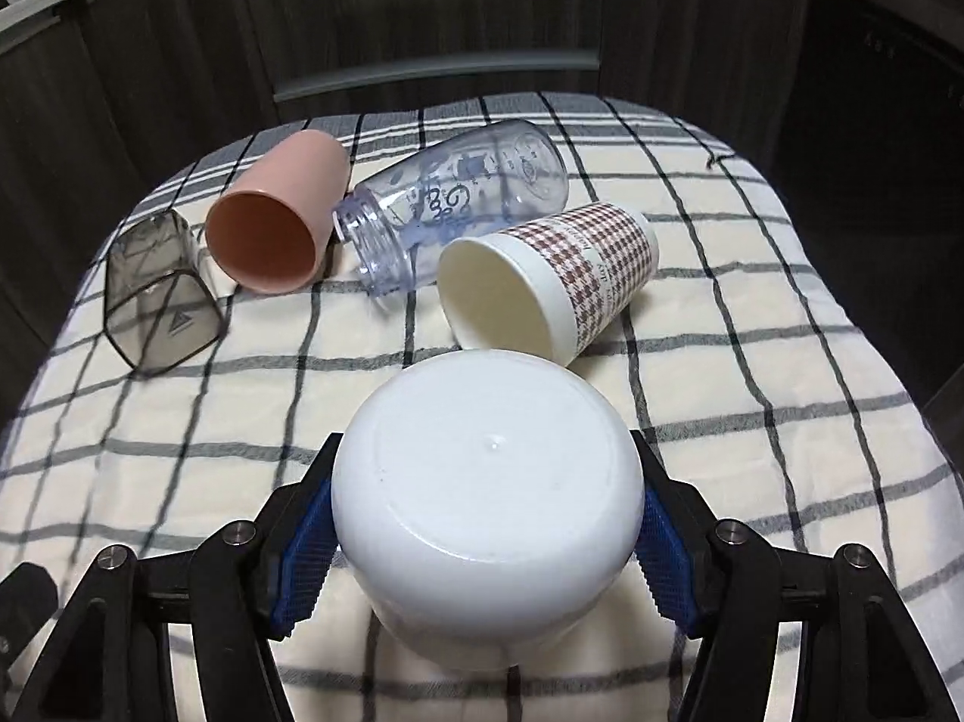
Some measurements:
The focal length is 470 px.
Zoomed in at the top of this image and scrolling down, which of the white cup near column 486, row 488 or the paper cup near column 537, row 287 comes into view first?
Answer: the paper cup
Suppose another picture is butted against this photo's left edge. Is the cloth near column 764, row 400 nearer that shared border than the opposite edge?
Answer: no
If y coordinates were measured upward from the bottom edge of the photo, which of the white cup near column 486, row 488 or the paper cup near column 537, row 287 would have the larger y?
Answer: the paper cup
If the paper cup near column 537, row 287 were moved to exactly where the white cup near column 486, row 488 is, would it look smaller in the photo?
Answer: no
